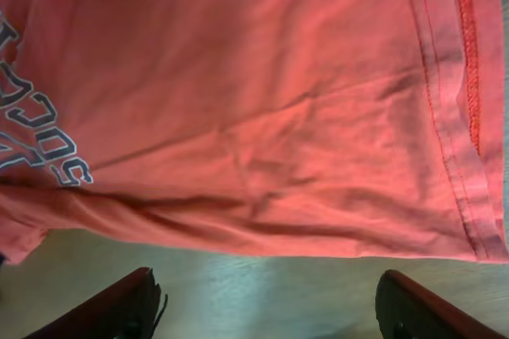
Prompt: The hem within 400 mm of the fingers' ends? (yes/no)
Response: Yes.

